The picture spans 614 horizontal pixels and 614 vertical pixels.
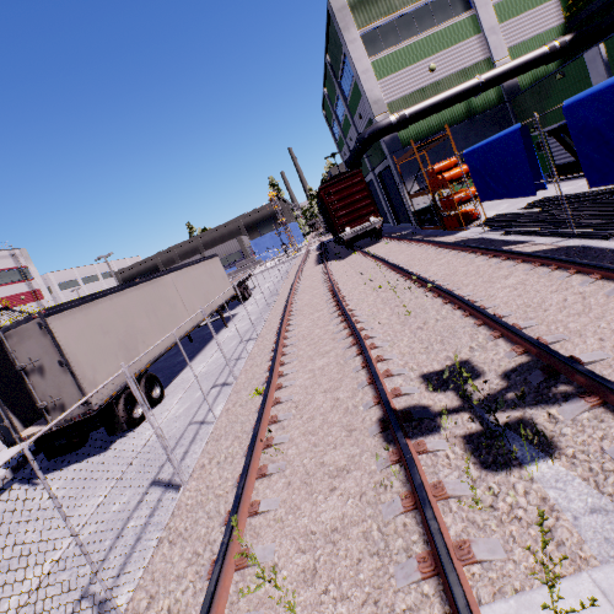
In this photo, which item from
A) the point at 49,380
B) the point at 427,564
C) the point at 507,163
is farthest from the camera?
the point at 507,163

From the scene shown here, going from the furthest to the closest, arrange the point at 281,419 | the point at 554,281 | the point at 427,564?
1. the point at 554,281
2. the point at 281,419
3. the point at 427,564

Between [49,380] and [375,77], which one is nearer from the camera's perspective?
[49,380]

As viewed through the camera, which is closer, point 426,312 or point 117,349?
point 426,312

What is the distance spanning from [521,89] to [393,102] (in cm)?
803

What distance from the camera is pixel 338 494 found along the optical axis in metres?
4.50

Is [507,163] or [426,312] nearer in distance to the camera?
[426,312]

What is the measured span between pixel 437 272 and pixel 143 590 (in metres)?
10.1

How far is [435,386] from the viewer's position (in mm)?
5883

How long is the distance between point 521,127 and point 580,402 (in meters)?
8.77

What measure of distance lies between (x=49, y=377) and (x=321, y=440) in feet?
25.8

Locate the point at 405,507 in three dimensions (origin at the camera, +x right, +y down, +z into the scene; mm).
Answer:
(938, 1884, 3847)

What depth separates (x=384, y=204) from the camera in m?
33.2

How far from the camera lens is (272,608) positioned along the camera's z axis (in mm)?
3539

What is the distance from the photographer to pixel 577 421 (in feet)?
13.3

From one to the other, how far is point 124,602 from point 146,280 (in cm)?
1189

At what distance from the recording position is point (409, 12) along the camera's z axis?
23252mm

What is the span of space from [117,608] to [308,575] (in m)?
2.15

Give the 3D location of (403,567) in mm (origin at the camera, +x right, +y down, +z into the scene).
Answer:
(784, 2100, 3327)

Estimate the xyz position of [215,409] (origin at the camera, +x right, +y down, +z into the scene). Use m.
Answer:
(-2.09, 2.31, 9.17)

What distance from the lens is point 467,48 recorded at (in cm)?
2350

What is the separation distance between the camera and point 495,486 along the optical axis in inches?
149

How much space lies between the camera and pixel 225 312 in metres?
28.6
